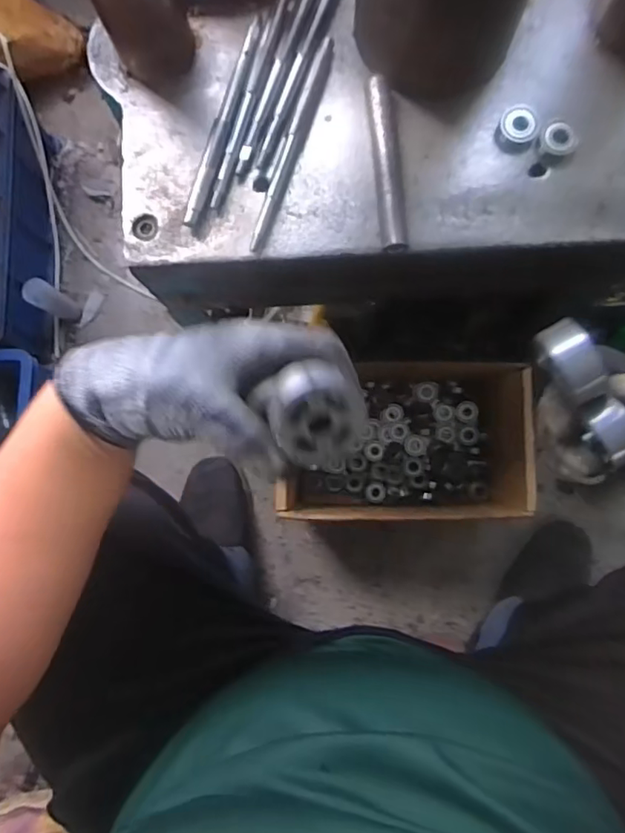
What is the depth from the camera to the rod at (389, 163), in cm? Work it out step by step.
Edges: (378, 75), (395, 251)
Actual size across the view: about 14.1 cm
Size in the image = sqrt((395 - 378)^2 + (251 - 75)^2) = 177 px
Focal length: about 560 px
Distance = focal length * actual size / size in the image = 560 * 14.1 / 177 = 44.6 cm
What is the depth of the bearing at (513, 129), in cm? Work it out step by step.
Edges: (516, 105), (516, 153)
Actual size across the view: about 3.9 cm
Size in the image = 153 - 105 = 48 px
Distance = focal length * actual size / size in the image = 560 * 3.9 / 48 = 45.5 cm
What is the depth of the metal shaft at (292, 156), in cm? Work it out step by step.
Edges: (331, 40), (251, 253)
Actual size across the view: about 18.6 cm
Size in the image = sqrt((331 - 251)^2 + (253 - 40)^2) = 228 px
Distance = focal length * actual size / size in the image = 560 * 18.6 / 228 = 45.7 cm
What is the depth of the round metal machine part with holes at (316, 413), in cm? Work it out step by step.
Edges: (316, 359), (317, 467)
Actual size across the view: about 6.0 cm
Size in the image = sqrt((317 - 316)^2 + (467 - 359)^2) = 108 px
Distance = focal length * actual size / size in the image = 560 * 6.0 / 108 = 31.1 cm
